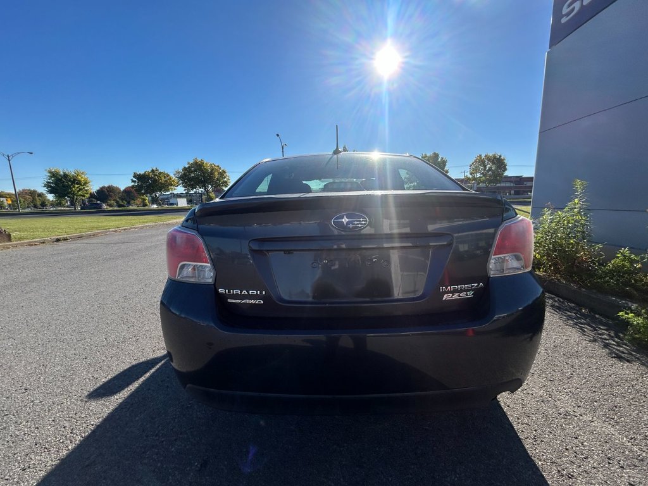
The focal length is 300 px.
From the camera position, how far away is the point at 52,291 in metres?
4.37

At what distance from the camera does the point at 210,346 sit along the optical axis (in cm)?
130

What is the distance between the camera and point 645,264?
397cm

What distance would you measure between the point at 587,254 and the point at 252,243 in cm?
451

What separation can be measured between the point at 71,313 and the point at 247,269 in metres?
3.47

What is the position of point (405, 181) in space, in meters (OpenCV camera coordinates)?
(0.63, -0.48, 2.31)

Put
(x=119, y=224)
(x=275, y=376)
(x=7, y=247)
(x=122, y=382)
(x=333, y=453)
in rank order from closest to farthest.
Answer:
(x=275, y=376)
(x=333, y=453)
(x=122, y=382)
(x=7, y=247)
(x=119, y=224)

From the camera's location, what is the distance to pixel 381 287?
4.27ft

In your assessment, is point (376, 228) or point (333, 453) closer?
point (376, 228)

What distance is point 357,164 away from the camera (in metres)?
2.58

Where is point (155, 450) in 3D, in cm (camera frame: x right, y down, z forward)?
(-89, 110, 159)

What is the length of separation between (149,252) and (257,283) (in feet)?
24.9

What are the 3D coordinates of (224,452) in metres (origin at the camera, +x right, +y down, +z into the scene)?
(-0.52, 1.10, 1.57)

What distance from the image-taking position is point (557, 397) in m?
1.92

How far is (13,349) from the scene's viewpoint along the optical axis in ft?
8.79

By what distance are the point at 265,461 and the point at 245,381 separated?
1.75 ft

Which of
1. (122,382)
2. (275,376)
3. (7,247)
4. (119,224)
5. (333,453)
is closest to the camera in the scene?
(275,376)

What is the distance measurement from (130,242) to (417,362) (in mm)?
10841

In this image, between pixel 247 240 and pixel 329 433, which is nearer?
pixel 247 240

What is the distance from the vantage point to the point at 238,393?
133 cm

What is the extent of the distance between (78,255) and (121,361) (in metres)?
6.40

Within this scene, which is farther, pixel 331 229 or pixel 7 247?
pixel 7 247

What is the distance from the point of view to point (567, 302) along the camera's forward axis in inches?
139
